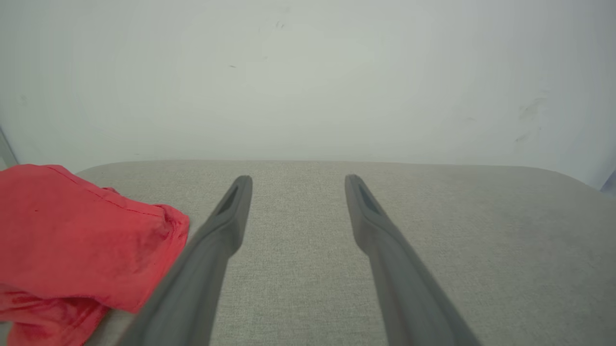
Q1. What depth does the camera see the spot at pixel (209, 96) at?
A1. 56.1 cm

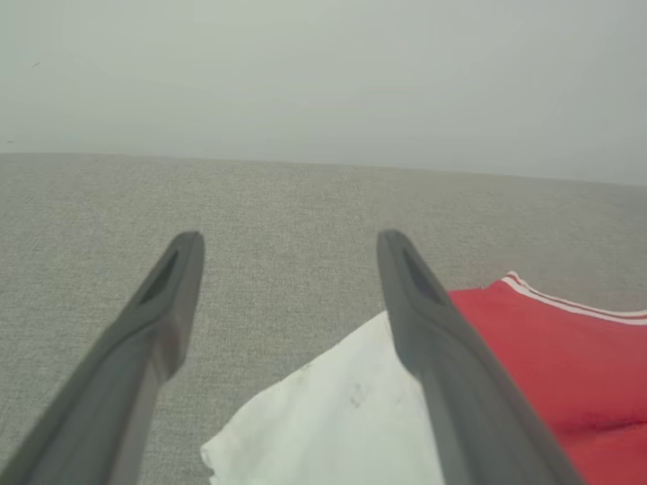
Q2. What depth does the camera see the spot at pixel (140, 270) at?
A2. 28.1 cm

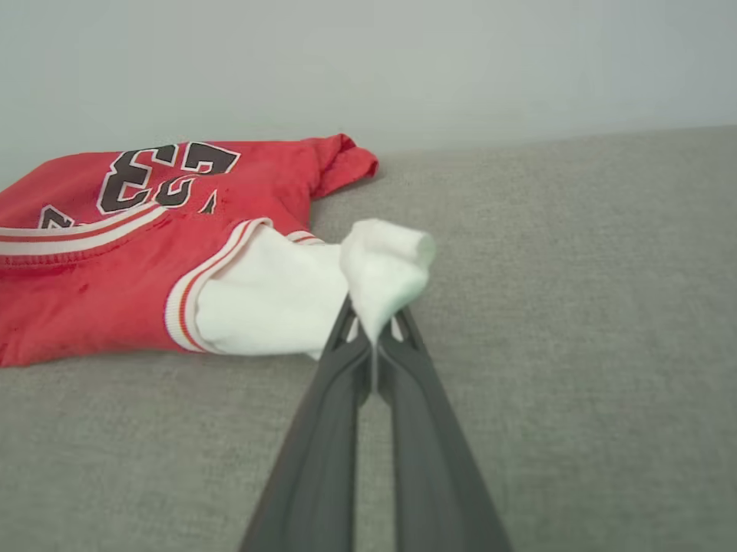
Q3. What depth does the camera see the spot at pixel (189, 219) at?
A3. 22.7 cm

